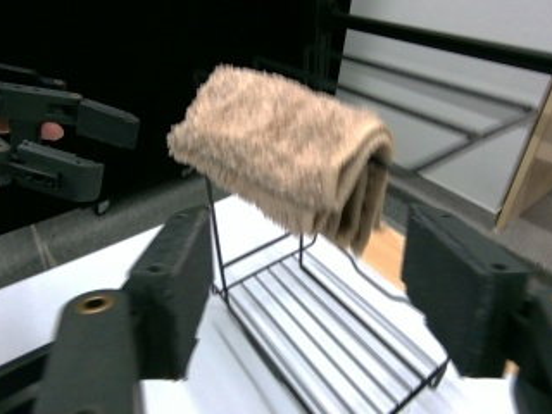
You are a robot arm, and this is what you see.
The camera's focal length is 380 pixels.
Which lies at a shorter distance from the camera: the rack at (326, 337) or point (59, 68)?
That would be the rack at (326, 337).

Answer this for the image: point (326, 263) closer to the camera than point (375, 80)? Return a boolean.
True

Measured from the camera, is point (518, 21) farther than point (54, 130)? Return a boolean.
True

